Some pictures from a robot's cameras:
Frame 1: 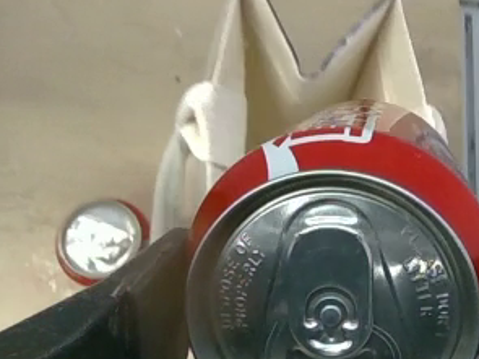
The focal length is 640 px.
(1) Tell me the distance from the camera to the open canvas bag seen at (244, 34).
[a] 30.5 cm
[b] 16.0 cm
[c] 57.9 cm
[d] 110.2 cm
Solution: [a] 30.5 cm
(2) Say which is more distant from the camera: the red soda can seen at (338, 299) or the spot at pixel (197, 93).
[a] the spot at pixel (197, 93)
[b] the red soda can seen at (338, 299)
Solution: [a] the spot at pixel (197, 93)
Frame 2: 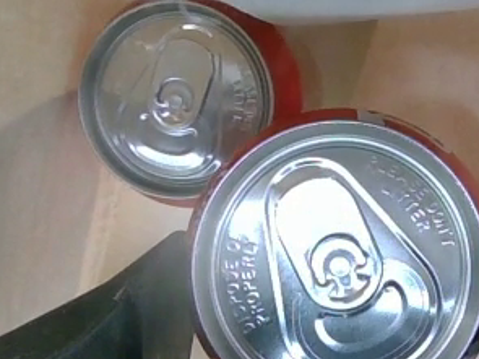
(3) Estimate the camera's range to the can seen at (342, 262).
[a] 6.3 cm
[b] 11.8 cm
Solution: [b] 11.8 cm
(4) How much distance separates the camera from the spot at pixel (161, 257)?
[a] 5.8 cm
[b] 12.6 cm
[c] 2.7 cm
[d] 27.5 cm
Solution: [b] 12.6 cm
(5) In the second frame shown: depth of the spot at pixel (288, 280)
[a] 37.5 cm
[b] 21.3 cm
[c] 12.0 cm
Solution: [c] 12.0 cm
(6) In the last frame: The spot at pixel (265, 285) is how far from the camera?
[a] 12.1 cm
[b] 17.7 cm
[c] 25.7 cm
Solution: [a] 12.1 cm
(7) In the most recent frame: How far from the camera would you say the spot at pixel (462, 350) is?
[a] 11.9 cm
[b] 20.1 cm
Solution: [a] 11.9 cm
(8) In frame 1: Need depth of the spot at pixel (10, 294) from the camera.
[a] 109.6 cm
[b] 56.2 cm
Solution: [b] 56.2 cm
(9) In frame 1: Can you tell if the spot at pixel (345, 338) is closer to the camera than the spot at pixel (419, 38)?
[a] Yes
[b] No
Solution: [a] Yes
